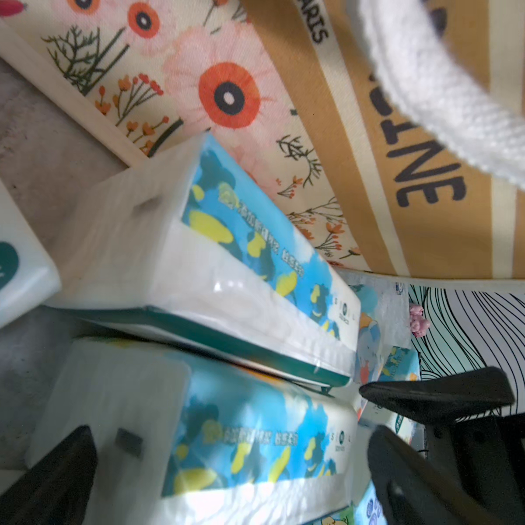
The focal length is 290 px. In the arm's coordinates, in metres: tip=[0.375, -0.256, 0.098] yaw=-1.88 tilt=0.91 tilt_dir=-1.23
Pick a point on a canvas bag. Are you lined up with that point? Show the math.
Canvas bag: at (410, 181)
Going straight down, the gripper lands at: (232, 434)
Gap right in the picture ≈ 0.099 m
Gap up in the picture ≈ 0.091 m
Picture right, in the arm's axes = (cos(yaw), sin(yaw)) = (cos(-1.88), sin(-1.88)) = (-0.304, -0.953)
Picture up, in the arm's axes = (-sin(yaw), cos(yaw)) = (0.953, -0.304)
Move = gap right * picture right + gap up * picture up = 0.099 * (-0.304, -0.953) + 0.091 * (0.953, -0.304) = (0.057, -0.122) m
New position = tip + move = (0.375, -0.256) + (0.057, -0.122) = (0.432, -0.378) m
Distance to move = sqrt(0.057^2 + (-0.122)^2) = 0.135 m
Lined up (within 0.02 m)? 0.135 >= 0.02, so no
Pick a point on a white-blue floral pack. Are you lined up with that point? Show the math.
White-blue floral pack: at (135, 400)
Going straight down, the gripper lands at: (232, 434)
Gap right in the picture ≈ -0.023 m
Gap up in the picture ≈ 0.010 m
Picture right, in the arm's axes = (cos(yaw), sin(yaw)) = (cos(-1.88), sin(-1.88)) = (-0.304, -0.953)
Picture up, in the arm's axes = (-sin(yaw), cos(yaw)) = (0.953, -0.304)
Move = gap right * picture right + gap up * picture up = -0.023 * (-0.304, -0.953) + 0.010 * (0.953, -0.304) = (0.017, 0.019) m
New position = tip + move = (0.375, -0.256) + (0.017, 0.019) = (0.392, -0.237) m
Distance to move = sqrt(0.017^2 + 0.019^2) = 0.025 m
Lined up (within 0.02 m)? 0.025 >= 0.02, so no
